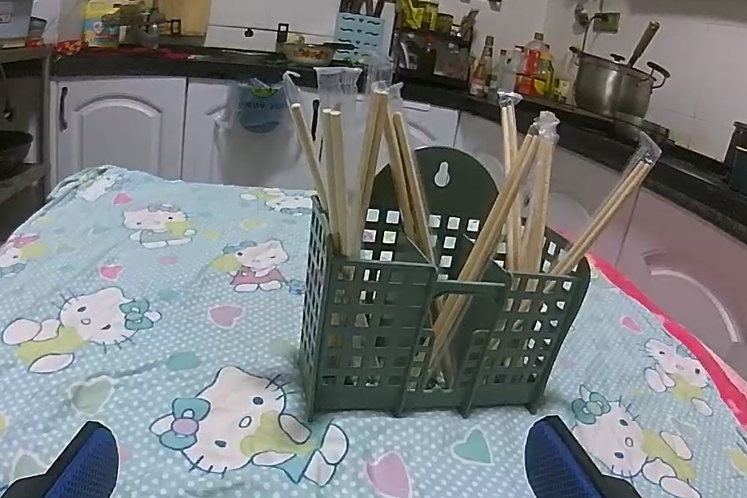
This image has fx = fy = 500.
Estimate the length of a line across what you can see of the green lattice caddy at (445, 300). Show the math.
Physical size ≈ 13.2 cm
Endpoints: (439, 408), (450, 215)
Apparent size = √((450 − 439)² + (408 − 215)²) = 193 px
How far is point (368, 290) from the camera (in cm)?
27.4
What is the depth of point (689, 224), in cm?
58.8
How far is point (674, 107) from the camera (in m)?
1.133
